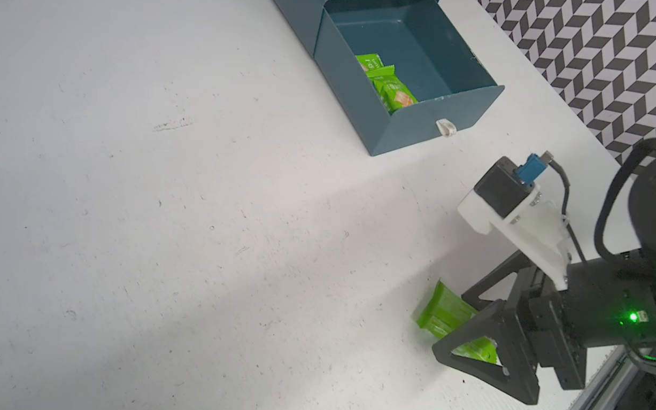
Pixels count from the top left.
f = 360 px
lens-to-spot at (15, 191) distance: 29.9 cm
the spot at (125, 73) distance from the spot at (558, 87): 71.8 cm
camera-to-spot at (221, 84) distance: 41.9 cm
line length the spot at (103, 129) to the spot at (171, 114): 6.1 cm
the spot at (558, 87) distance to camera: 68.2 cm
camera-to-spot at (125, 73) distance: 39.0 cm
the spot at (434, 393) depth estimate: 30.3 cm
